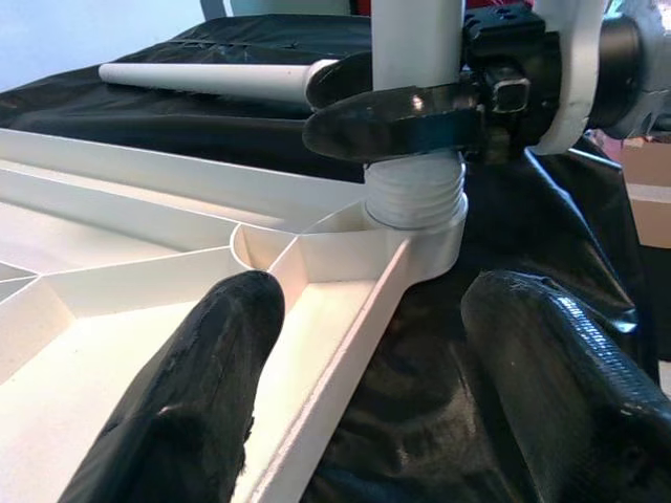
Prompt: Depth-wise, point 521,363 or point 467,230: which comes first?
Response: point 521,363

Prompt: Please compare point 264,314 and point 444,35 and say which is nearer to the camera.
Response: point 264,314

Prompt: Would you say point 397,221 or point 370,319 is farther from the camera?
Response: point 397,221

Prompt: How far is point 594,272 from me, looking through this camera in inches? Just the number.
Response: 8.7

